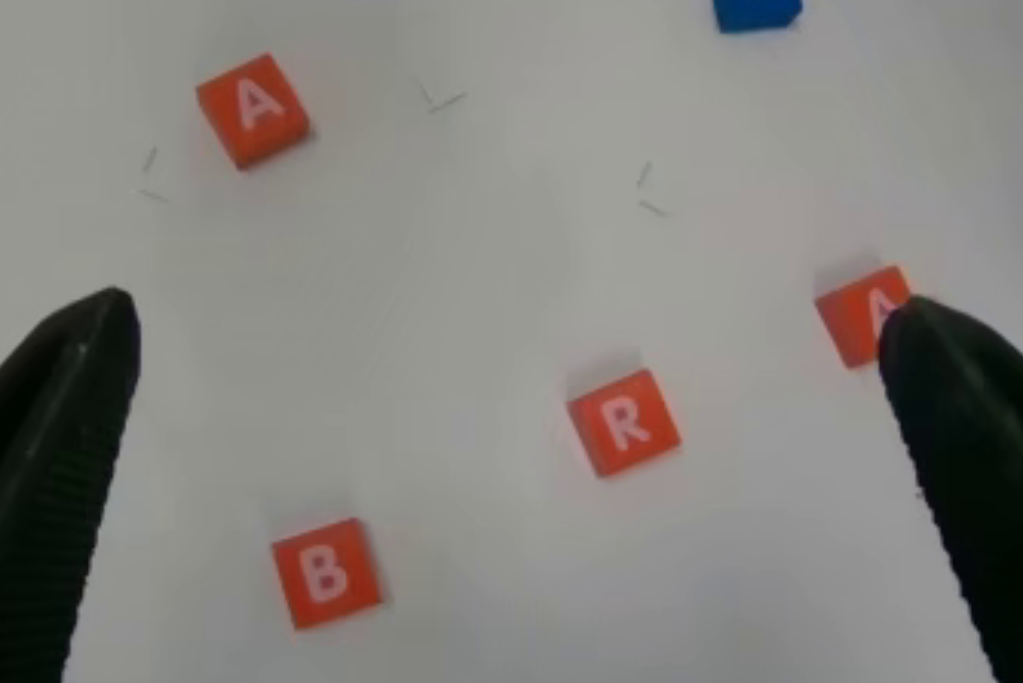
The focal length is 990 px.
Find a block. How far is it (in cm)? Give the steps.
Position in the image: (249, 102)
Opposite edges: (233, 72), (276, 153)
Size in pixels = √((276 - 233)² + (153 - 72)²) = 92 px
Actual size ≈ 3.2 cm
Depth = focal length × actual size / size in pixels = 990 × 3.2 / 92 = 34.4 cm
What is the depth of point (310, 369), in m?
0.35
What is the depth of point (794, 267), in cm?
38.3
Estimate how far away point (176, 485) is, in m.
0.34
